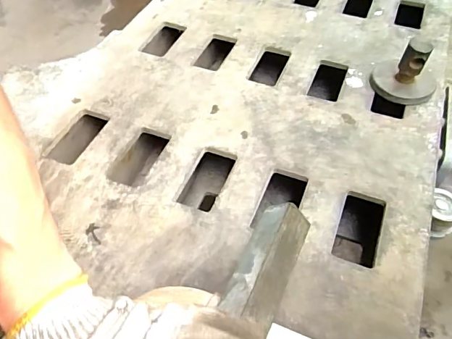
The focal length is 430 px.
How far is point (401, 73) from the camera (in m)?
0.658
